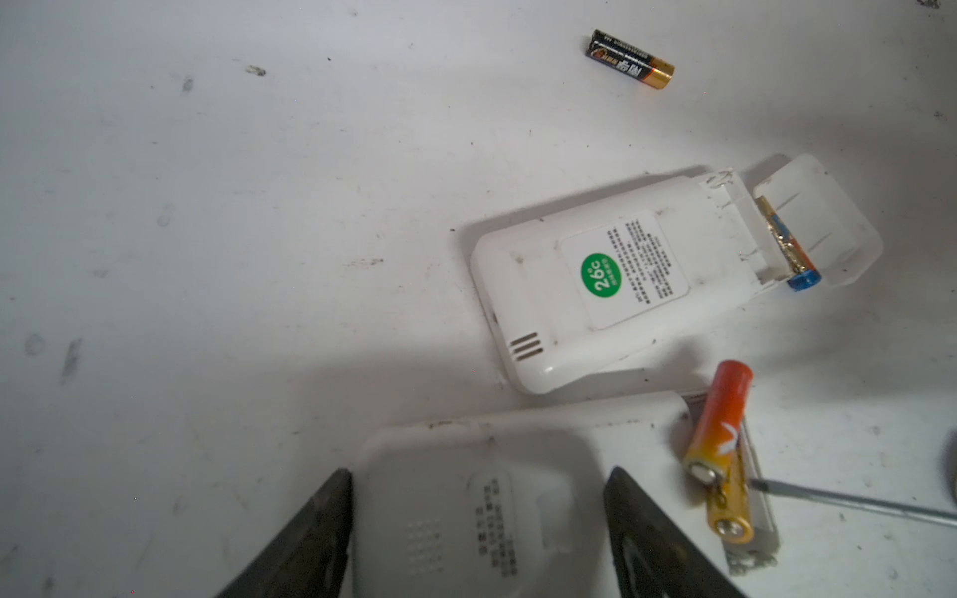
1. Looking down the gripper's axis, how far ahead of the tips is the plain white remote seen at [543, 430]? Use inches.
around 0.5 inches
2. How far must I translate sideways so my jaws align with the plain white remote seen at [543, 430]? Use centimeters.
2.1 centimeters to the right
